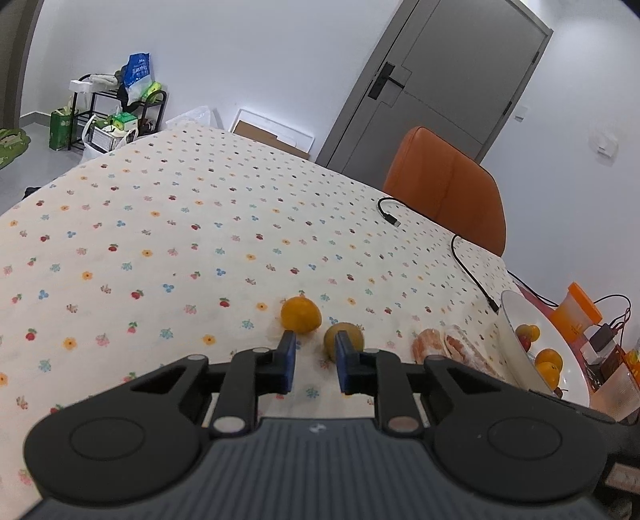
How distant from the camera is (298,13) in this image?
3.834ft

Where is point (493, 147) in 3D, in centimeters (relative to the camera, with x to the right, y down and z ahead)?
(109.2, -74.2, 150.2)

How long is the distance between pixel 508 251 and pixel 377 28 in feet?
4.461

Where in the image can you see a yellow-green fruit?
[356, 335]

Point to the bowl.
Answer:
(516,332)

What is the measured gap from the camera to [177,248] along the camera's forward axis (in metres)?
0.204

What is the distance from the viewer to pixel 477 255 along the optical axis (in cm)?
53.0

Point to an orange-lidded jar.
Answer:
[578, 312]

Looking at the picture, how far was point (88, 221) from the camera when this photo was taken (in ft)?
0.577

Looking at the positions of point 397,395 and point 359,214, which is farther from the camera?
point 359,214

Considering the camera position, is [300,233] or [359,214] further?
[359,214]

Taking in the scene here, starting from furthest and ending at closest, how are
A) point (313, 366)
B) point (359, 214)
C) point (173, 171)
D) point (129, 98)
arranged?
1. point (129, 98)
2. point (359, 214)
3. point (173, 171)
4. point (313, 366)

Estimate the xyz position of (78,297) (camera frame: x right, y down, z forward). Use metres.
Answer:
(-0.141, 0.018, 0.133)

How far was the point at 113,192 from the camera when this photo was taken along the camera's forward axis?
0.212 meters

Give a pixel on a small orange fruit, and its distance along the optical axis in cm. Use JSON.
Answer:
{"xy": [301, 314], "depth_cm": 18.7}

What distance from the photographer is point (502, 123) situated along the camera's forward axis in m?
1.431

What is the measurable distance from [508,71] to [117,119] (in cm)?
227.3

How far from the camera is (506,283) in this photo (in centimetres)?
51.4

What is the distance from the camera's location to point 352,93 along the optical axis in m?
1.436

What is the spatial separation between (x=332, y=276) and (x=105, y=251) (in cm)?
18.8

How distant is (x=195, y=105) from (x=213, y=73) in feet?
0.725
